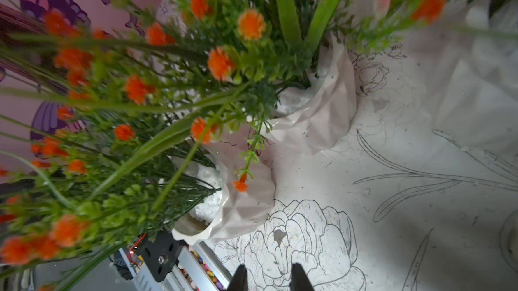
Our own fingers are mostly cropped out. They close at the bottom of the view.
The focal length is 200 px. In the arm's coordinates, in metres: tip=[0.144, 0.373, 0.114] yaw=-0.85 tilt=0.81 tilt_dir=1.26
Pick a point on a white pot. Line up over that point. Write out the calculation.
White pot: pixel (245, 208)
Going straight down, the gripper lands at: (322, 243)
Offset right in the picture ≈ -0.051 m
Offset up in the picture ≈ 0.030 m
Picture right, in the arm's axes = (cos(yaw), sin(yaw)) = (cos(-0.85), sin(-0.85)) = (0.660, -0.751)
Picture up, in the arm's axes = (-sin(yaw), cos(yaw)) = (0.751, 0.660)
Move = offset right × picture right + offset up × picture up = -0.051 × (0.660, -0.751) + 0.030 × (0.751, 0.660) = (-0.011, 0.058) m
Goal = tip + move = (0.144, 0.373) + (-0.011, 0.058) = (0.133, 0.431) m
Length of the move = √((-0.011)² + 0.058²) = 0.059 m
Lined up before moving (within 0.02 m)? 0.059 ≥ 0.02, so no
